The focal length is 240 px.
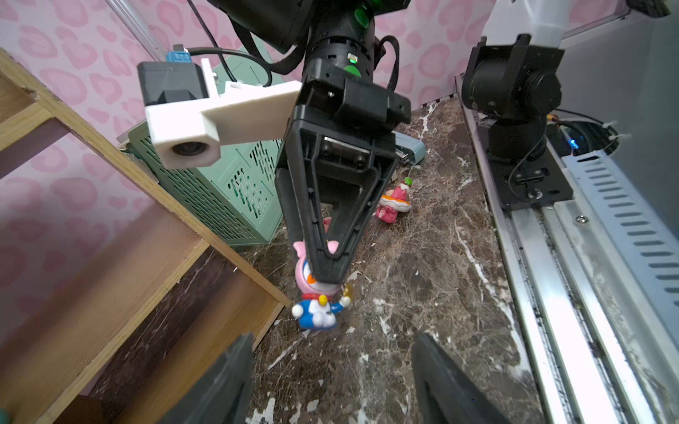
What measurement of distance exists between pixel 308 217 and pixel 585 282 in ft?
0.925

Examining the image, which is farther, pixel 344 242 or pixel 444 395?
pixel 344 242

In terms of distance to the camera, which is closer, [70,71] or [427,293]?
[427,293]

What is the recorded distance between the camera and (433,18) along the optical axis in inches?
20.25

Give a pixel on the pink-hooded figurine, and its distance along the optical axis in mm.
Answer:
[319,306], 128 mm

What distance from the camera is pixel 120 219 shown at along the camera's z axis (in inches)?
22.43

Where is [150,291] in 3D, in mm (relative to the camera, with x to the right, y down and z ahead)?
(-183, 76, 240)

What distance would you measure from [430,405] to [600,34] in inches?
27.00

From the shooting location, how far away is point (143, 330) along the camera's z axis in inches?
19.78

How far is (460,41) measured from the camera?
530 mm

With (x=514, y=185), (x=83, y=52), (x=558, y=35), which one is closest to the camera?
(x=558, y=35)

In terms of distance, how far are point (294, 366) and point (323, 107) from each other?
0.299 metres

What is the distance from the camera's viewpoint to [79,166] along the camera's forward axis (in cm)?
52.1

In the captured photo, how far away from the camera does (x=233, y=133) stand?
0.147 metres

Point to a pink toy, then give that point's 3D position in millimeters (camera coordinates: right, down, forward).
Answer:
[392, 205], at (89, -8, 350)

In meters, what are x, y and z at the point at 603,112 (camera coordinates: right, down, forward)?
(0.377, -0.127, 0.329)

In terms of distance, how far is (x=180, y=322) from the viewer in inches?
18.11

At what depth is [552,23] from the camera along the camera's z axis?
236 millimetres

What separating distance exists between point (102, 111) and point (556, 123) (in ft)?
3.003
